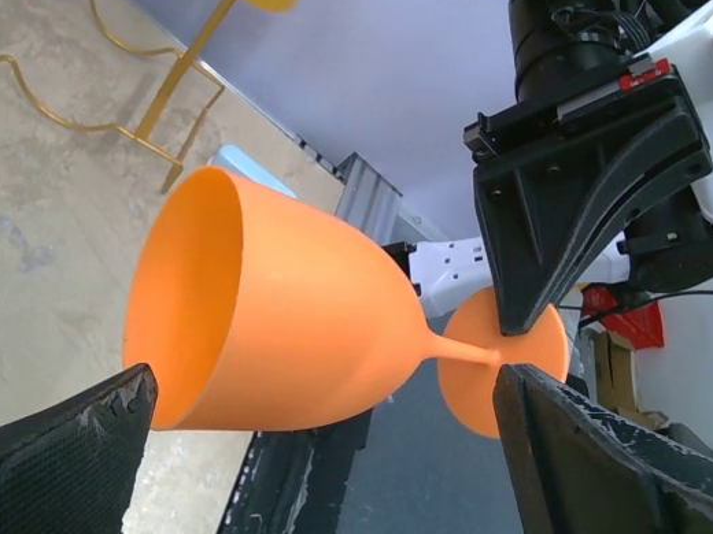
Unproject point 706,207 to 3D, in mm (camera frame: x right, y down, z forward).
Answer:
(270, -46, 446)

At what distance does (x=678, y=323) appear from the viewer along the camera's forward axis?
2835mm

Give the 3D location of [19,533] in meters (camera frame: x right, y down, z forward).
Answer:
(-0.052, 0.041, 0.091)

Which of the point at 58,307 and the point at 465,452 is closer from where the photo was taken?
the point at 58,307

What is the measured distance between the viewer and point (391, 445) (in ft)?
2.17

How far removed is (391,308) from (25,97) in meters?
0.51

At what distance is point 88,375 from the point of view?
1.595 ft

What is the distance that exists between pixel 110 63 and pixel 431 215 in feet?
1.59

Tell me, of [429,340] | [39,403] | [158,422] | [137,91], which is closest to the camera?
[158,422]

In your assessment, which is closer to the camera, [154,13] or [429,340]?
[429,340]

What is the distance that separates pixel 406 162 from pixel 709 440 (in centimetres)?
227.9

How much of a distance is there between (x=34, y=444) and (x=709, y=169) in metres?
0.29

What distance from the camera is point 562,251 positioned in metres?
0.27

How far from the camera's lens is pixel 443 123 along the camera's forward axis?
2.571 feet

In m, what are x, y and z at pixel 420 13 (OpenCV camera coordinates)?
(0.074, -0.294, 0.683)

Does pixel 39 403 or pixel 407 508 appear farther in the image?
pixel 407 508

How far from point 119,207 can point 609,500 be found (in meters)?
0.56

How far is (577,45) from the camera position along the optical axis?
289 millimetres

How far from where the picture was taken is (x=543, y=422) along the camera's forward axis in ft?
0.41

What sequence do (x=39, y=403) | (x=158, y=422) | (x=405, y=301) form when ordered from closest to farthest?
1. (x=158, y=422)
2. (x=405, y=301)
3. (x=39, y=403)

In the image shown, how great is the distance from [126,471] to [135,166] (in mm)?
530

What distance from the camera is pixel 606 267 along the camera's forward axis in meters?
0.50

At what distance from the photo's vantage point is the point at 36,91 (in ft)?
1.86
